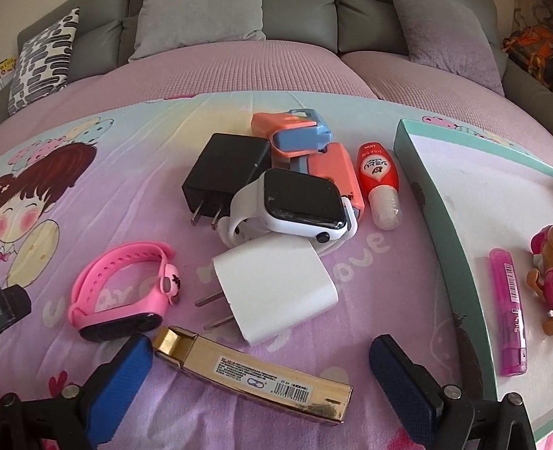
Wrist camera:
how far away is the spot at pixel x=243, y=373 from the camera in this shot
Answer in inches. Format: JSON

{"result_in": 3.3}

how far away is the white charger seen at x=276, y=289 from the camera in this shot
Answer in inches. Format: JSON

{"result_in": 4.0}

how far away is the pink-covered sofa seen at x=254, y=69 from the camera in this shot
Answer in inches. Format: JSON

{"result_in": 15.2}

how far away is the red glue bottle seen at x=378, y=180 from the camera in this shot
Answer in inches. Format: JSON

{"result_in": 6.1}

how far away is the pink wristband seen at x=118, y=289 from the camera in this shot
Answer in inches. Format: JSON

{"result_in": 4.9}

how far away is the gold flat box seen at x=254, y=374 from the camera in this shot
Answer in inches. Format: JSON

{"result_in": 3.3}

